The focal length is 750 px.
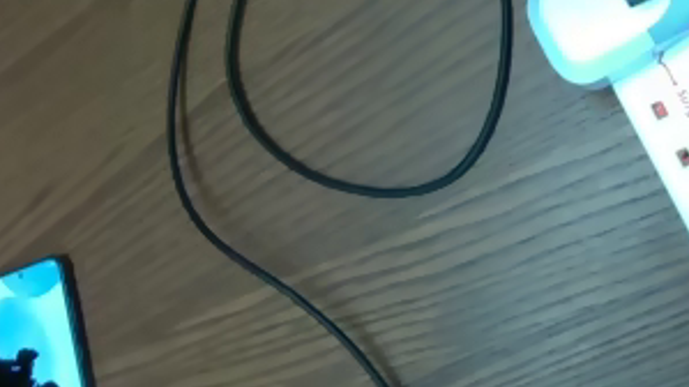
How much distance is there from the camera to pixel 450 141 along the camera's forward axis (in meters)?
0.380

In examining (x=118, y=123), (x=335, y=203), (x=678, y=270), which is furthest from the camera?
(x=118, y=123)

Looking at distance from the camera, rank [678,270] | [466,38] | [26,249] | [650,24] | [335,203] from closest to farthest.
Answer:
[650,24]
[678,270]
[466,38]
[335,203]
[26,249]

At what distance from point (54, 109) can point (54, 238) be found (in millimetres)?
86

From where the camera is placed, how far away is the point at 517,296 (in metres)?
0.365

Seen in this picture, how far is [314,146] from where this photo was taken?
0.417m

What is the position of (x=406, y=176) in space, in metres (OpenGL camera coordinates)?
(0.033, 0.010, -0.392)

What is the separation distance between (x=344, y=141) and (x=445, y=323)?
0.361 ft

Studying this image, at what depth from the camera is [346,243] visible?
0.409m

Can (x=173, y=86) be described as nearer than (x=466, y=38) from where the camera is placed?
No

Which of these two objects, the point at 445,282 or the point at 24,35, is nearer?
the point at 445,282

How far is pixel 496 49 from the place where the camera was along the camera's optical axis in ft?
1.207

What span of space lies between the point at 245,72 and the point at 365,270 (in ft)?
0.446

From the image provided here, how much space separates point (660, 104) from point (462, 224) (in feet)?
0.378

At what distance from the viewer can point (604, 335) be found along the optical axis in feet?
1.136

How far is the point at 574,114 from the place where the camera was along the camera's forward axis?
35.0 cm

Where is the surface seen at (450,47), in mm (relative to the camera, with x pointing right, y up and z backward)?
(55, 76, -380)

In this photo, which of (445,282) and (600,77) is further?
(445,282)

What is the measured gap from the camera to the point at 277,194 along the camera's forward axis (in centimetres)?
42.9

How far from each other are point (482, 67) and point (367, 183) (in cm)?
8.7

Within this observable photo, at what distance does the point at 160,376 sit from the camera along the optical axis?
1.538 feet

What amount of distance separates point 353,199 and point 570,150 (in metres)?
0.119

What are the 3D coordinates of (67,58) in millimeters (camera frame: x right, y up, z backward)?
(-184, 91, -506)
